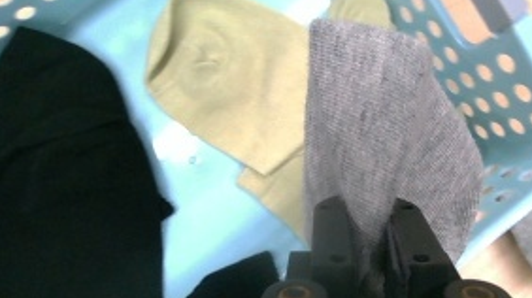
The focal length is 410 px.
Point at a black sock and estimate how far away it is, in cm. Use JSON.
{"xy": [57, 212], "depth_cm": 20.9}
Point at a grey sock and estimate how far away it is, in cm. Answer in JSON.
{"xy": [387, 138], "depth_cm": 9.8}
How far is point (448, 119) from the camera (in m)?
0.113
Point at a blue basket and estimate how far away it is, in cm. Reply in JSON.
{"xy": [529, 99], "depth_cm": 17.9}
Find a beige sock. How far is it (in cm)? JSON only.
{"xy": [227, 82], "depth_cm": 20.9}
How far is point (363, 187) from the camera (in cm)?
9.8
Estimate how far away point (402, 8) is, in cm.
21.4
